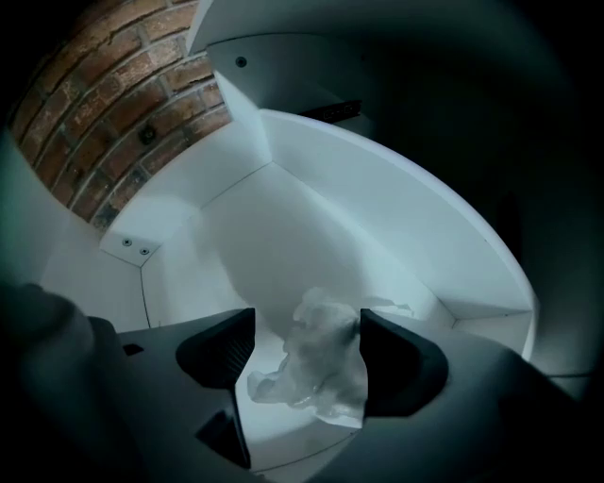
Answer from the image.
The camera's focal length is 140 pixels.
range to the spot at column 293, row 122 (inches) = 4.6
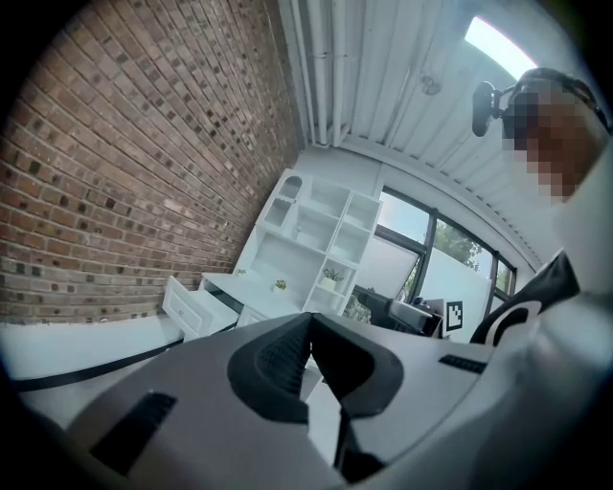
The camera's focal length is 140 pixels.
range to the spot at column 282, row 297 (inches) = 50.0
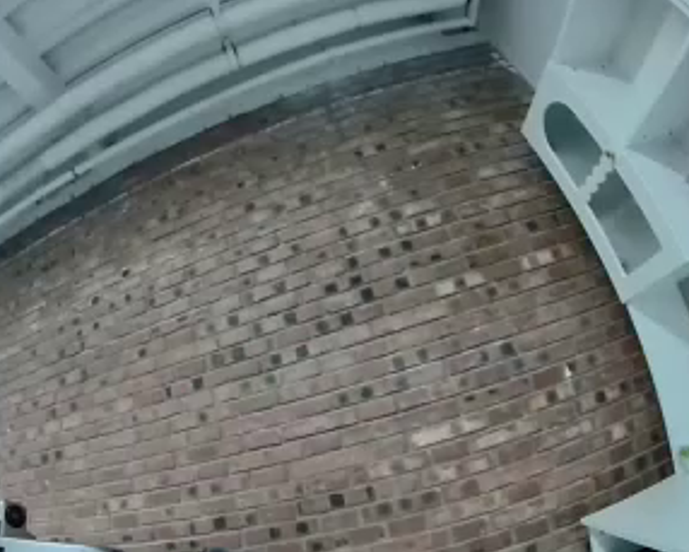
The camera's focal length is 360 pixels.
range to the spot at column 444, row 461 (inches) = 39.8
